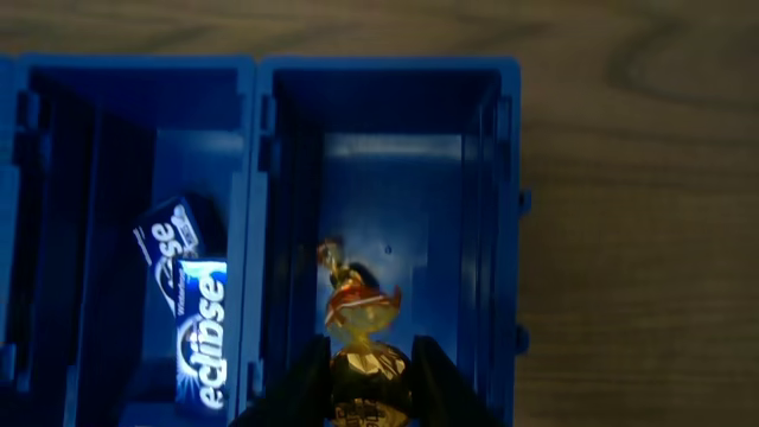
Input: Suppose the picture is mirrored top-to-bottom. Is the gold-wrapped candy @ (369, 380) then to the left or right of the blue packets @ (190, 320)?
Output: right
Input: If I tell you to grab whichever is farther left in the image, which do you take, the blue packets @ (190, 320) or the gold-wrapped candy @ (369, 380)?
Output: the blue packets
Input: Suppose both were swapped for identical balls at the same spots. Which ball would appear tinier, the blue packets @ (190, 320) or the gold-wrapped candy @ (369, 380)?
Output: the blue packets
